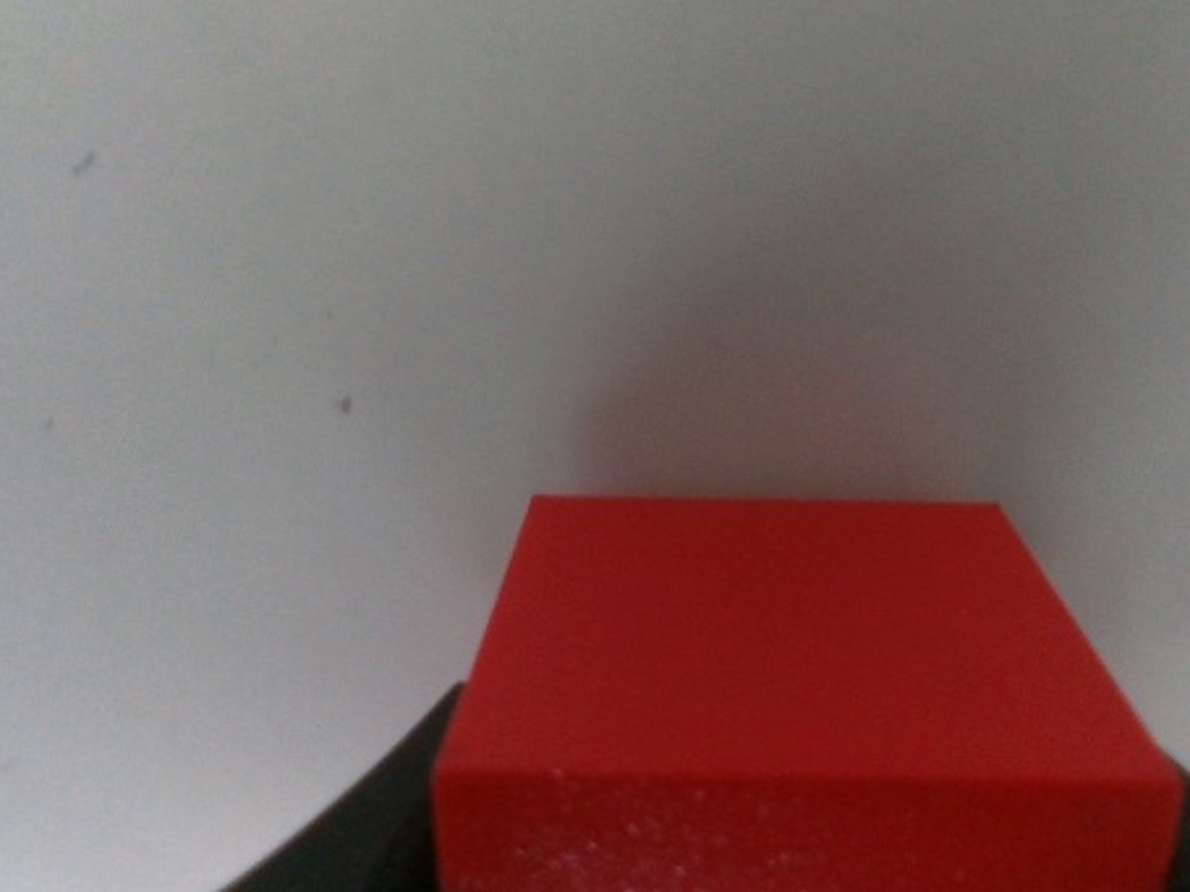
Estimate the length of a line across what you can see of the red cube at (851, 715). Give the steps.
Real size: about 5.4 cm
Opposite edges: (456, 715), (1136, 715)
Size in the image = 1136 - 456 = 680 px
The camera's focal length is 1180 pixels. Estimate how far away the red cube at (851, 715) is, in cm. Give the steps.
Depth = focal length * real size / size in the image = 1180 * 5.4 / 680 = 9.4 cm
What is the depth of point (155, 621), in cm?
14.8
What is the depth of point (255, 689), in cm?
15.2
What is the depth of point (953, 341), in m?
0.14
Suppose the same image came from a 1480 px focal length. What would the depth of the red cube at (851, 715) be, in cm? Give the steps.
Depth = focal length * real size / size in the image = 1480 * 5.4 / 680 = 11.8 cm
